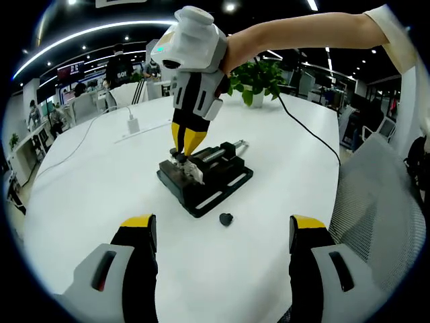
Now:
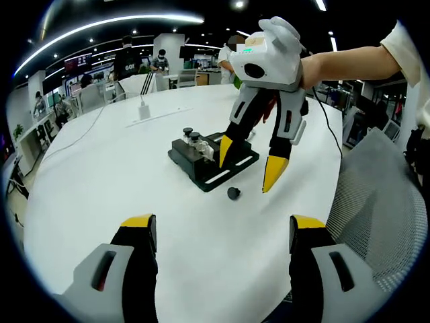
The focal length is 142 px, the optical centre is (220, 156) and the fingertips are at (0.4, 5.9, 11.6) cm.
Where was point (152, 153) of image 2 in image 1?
[141, 171]
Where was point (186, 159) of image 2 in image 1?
[174, 184]
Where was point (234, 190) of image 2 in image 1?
[226, 215]
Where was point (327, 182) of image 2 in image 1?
[325, 194]
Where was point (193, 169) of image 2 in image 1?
[181, 195]
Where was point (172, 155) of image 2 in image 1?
[160, 176]
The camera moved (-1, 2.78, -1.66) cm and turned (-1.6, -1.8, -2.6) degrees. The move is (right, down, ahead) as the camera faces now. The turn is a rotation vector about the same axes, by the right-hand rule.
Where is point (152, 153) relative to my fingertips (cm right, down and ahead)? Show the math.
Same point in image 1: (141, 171)
Lens distortion: too large to triangulate
Depth by eye: about 29.4 cm
Right of the camera: about -15.3 cm
Down from the camera: about -0.8 cm
From the fingertips = (right, down, depth) - fingertips = (-15.3, -0.8, 29.4) - (0.4, 5.9, 11.6) = (-15.7, -6.7, 17.8) cm
Between the fingers? no
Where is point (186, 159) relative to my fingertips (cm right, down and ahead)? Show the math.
Same point in image 1: (174, 184)
Lens distortion: small
Without the rotation = (174, 184) rotated by (1.6, 1.8, 2.6) degrees = (178, 178)
Parallax in y = 178 - 159 = 19 px
Pixels from centre = 178 - 156 = 22 px
Depth = (focal length * move down - pixels from centre * move ahead) / parallax = (142 * 2.78 - 22 * (-1.66)) / 19 = (394.76 - (-36.52)) / 19 = 431.28 / 19 = 22.7 cm
Right of the camera = (x - centre x) * depth / focal length = (186 - 220) * 22.7 / 142 = -5.4 cm
Down from the camera = (y - centre y) * depth / focal length = (159 - 156) * 22.7 / 142 = 0.5 cm
From the fingertips = (right, down, depth) - fingertips = (-5.4, 0.5, 22.7) - (0.4, 5.9, 11.6) = (-5.8, -5.4, 11.1) cm
Between the fingers? no
